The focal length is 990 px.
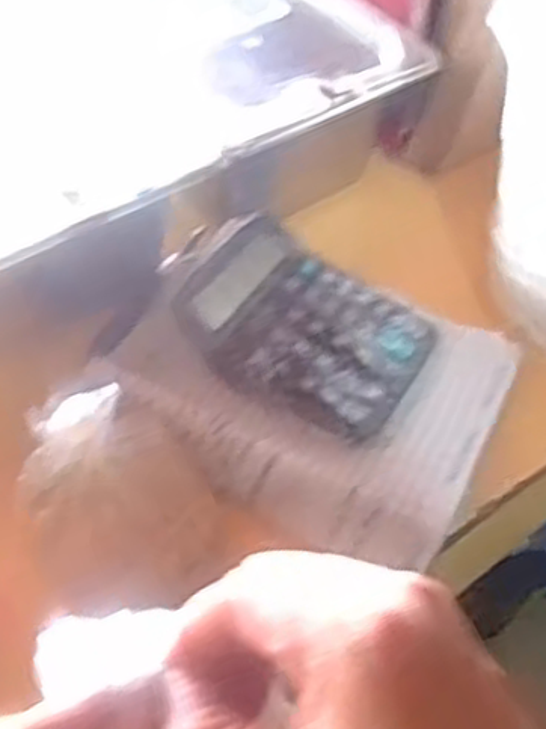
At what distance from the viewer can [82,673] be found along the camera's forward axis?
0.993ft

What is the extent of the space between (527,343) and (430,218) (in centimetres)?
16.4

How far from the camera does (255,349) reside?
1.735 feet

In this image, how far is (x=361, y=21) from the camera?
627 mm

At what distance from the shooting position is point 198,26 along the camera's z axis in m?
0.68

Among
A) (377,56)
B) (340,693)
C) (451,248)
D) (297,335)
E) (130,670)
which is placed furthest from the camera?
(451,248)

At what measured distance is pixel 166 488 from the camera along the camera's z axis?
0.49 m

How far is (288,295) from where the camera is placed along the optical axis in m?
0.57

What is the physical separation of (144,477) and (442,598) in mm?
224

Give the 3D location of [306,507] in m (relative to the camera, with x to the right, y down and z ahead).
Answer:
(0.017, 0.070, 0.491)

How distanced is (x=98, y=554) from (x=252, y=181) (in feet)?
0.83

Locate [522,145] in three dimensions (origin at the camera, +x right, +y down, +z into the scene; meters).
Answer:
(0.135, -0.118, 0.522)

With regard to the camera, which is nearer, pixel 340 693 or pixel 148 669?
pixel 340 693

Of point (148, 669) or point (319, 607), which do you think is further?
point (148, 669)

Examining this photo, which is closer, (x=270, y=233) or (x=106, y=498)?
(x=106, y=498)

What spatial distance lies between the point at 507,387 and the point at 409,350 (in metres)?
0.06

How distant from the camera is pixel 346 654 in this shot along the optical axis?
265mm

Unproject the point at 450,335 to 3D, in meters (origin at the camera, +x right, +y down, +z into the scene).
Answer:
(0.103, -0.017, 0.572)

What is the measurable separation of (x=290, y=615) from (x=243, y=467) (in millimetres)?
221

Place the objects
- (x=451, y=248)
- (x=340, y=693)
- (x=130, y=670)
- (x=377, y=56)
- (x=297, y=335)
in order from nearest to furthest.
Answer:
(x=340, y=693) < (x=130, y=670) < (x=297, y=335) < (x=377, y=56) < (x=451, y=248)

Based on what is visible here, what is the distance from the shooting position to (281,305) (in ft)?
1.84

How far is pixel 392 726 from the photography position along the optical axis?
10.42 inches

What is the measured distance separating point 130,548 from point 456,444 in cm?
17.8
